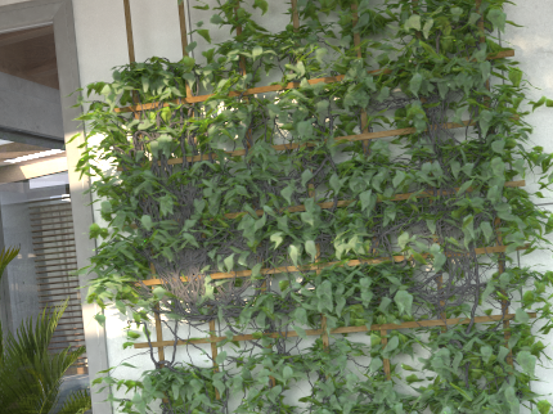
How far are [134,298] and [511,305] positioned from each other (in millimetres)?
1317

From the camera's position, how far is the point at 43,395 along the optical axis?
4.34m

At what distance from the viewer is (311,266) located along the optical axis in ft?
13.1

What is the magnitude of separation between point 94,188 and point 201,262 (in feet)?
1.52

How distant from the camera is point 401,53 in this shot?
4.09 metres

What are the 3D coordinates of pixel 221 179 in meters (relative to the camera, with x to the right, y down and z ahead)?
(-0.20, -0.10, 4.09)

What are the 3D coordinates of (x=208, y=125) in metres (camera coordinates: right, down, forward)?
(-0.24, -0.29, 4.06)

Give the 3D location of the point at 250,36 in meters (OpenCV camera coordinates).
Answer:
(-0.10, -0.59, 4.09)

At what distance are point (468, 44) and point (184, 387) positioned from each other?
1512 mm

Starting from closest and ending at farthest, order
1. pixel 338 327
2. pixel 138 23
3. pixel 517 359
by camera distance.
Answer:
pixel 517 359
pixel 338 327
pixel 138 23

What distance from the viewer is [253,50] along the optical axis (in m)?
3.94

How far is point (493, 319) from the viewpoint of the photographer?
3.86 m

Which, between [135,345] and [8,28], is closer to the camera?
[135,345]

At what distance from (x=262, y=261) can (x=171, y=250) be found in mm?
336

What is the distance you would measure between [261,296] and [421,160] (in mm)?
703

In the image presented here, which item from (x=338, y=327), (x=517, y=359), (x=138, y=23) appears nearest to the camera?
(x=517, y=359)

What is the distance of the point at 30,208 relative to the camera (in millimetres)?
4366

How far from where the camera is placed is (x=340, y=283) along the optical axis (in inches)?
152

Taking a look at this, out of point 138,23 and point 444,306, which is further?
point 138,23

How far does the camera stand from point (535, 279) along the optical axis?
398cm

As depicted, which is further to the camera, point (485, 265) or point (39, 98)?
point (39, 98)

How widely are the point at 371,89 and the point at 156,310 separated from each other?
1.07 meters

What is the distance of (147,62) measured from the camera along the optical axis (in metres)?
4.26
